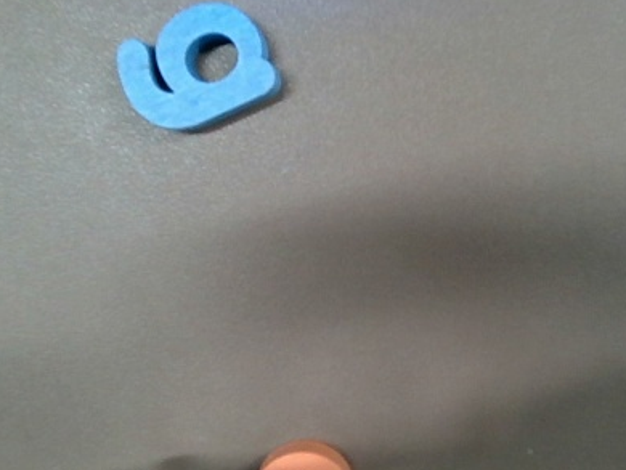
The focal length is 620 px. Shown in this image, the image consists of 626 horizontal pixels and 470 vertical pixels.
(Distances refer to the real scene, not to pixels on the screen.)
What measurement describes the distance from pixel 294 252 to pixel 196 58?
5.2 cm

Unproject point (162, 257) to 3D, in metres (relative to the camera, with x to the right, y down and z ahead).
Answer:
(-0.038, 0.006, 0.159)

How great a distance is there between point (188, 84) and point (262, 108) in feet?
0.060

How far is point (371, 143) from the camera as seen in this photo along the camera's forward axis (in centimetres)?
15.3

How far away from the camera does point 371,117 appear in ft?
0.501

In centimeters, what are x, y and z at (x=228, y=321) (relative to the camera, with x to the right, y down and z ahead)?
(-2.1, 2.2, 16.0)

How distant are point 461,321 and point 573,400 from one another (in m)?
0.037

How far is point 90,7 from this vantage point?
15.5cm

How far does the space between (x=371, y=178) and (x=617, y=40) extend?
2.66 inches

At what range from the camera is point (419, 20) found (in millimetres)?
150

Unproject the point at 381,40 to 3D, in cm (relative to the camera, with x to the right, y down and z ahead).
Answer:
(1.7, -4.6, 15.1)

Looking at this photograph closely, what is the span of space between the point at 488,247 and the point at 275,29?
0.074m

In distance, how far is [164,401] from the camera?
0.163 meters

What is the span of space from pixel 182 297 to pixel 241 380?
26 mm

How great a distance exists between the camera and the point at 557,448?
157mm

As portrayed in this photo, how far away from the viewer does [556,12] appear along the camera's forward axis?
0.484ft

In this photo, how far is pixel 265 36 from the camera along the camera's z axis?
0.153 meters

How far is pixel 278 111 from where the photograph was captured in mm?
154
